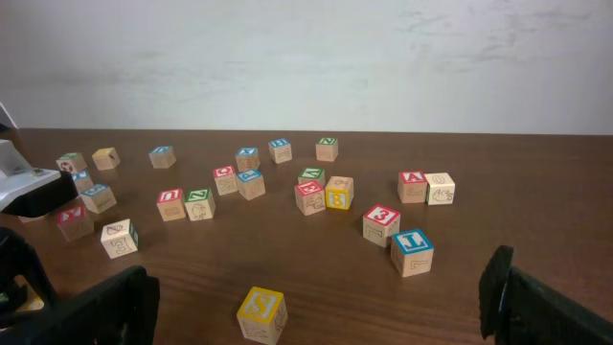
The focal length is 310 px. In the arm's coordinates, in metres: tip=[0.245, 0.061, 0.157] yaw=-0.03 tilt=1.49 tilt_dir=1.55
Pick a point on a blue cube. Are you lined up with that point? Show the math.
Blue cube: pixel (412, 251)
Going straight down, the gripper lands: below the picture
Gap right in the picture ≈ 0.086 m
Gap up in the picture ≈ 0.151 m
Picture right, in the arm's axes = (cos(yaw), sin(yaw)) = (cos(-0.03), sin(-0.03)) = (1.000, -0.030)
Picture up, in the arm's axes = (-sin(yaw), cos(yaw)) = (0.030, 1.000)
Move = gap right · picture right + gap up · picture up = 0.086 · (1.000, -0.030) + 0.151 · (0.030, 1.000) = (0.091, 0.148) m
Target = tip + move = (0.245, 0.061) + (0.091, 0.148) = (0.336, 0.209) m
Length of the move = √(0.091² + 0.148²) = 0.174 m
Lined up (within 0.02 m)? 0.174 ≥ 0.02, so no
